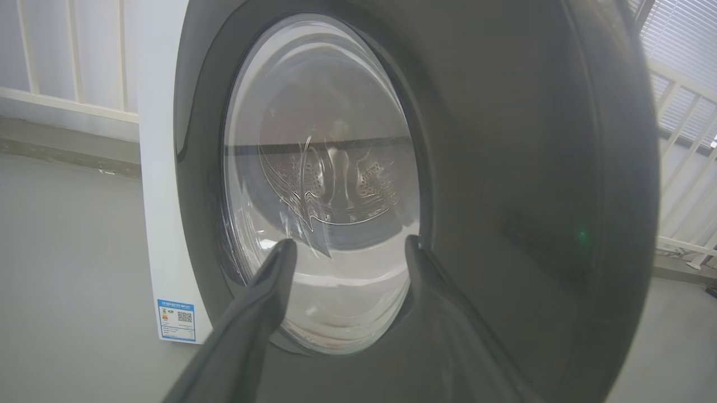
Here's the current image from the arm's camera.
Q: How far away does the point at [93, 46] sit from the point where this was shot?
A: Roughly 38.9 inches.
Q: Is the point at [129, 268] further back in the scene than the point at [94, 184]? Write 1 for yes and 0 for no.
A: 0
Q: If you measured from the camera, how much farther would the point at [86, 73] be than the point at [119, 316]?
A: Around 18.1 inches, I think.
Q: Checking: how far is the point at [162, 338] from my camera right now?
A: I'd say 20.7 inches.
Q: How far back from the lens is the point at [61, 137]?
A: It's about 44.2 inches away.
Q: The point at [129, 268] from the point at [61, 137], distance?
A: Best guess: 36.7 inches.
